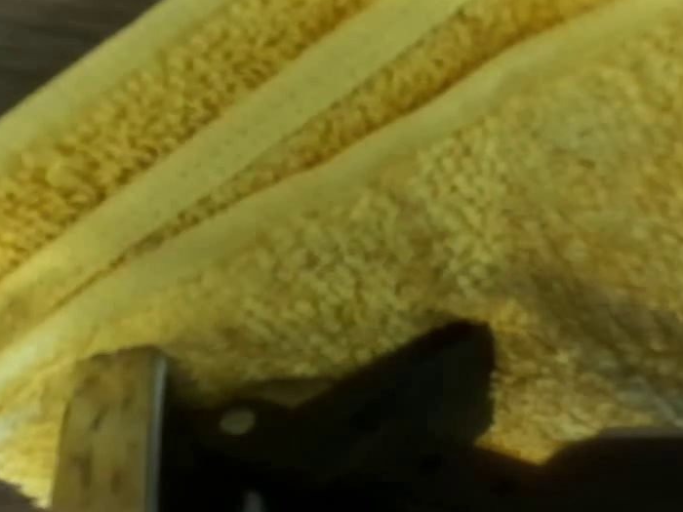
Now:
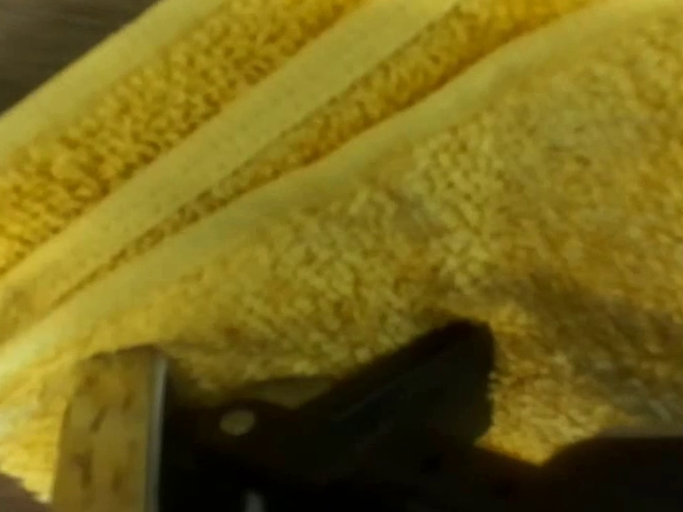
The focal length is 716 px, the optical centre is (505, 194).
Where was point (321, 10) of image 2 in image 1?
moved
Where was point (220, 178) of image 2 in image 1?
moved
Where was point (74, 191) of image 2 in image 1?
moved
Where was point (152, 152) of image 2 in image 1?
moved
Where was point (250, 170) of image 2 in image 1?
moved
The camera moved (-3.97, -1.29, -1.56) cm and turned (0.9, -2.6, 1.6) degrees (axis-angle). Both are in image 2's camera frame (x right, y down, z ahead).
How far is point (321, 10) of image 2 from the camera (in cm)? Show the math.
In image 1: it moved, so can't triangulate
Estimated depth ≈ 10.3 cm
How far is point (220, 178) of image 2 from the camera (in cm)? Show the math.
In image 1: it moved, so can't triangulate
Estimated depth ≈ 10.8 cm
